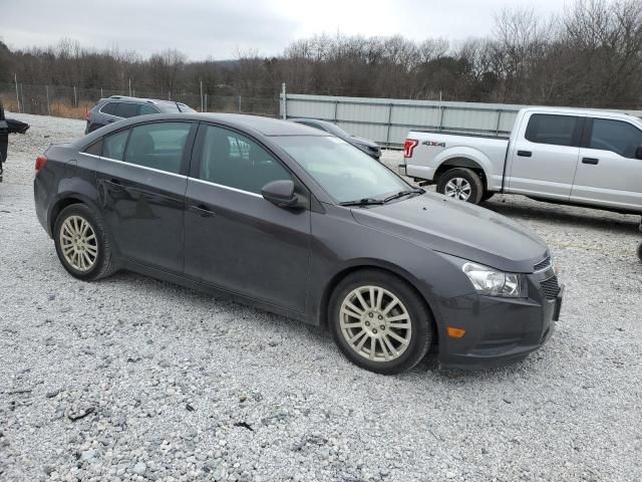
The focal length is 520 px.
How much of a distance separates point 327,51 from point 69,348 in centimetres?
5814

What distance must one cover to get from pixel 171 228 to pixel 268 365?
1.40 metres

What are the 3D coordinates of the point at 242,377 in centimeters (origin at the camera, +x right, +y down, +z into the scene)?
(-51, 88, 334)

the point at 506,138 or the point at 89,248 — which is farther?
the point at 506,138

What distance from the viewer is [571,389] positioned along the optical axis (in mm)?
3475

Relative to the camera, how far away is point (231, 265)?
3871mm

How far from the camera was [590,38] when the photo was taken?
115ft

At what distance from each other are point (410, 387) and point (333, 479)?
1.01 m

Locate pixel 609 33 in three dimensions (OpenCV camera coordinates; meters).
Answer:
(19.12, -13.73, 34.25)

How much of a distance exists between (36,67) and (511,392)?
68.6 m

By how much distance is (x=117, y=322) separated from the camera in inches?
157

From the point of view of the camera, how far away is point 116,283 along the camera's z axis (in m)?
4.75

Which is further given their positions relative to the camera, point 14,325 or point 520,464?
point 14,325

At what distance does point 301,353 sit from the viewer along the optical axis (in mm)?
3711

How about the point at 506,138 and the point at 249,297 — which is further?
the point at 506,138

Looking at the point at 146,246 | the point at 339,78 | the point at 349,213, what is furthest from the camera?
the point at 339,78

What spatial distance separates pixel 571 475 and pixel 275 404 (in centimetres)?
162

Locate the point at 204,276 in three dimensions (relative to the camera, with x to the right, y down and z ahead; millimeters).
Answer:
(-910, 277, 4023)

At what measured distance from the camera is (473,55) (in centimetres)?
4969

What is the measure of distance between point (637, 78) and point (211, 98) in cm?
2862

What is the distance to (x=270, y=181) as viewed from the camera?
3.79 meters

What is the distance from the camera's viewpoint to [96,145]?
4.67 metres

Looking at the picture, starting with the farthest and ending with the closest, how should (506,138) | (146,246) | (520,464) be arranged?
(506,138) → (146,246) → (520,464)
